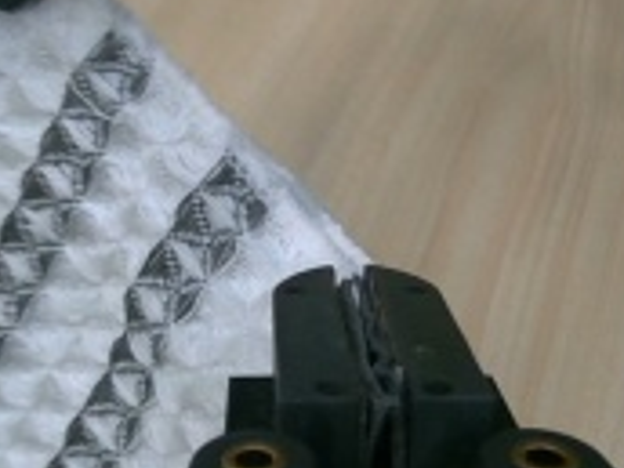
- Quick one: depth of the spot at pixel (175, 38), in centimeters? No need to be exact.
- 27 cm
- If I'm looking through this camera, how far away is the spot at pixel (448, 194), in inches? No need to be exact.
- 9 in
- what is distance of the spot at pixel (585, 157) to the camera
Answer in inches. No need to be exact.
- 9 in
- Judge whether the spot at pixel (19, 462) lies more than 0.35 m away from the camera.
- No
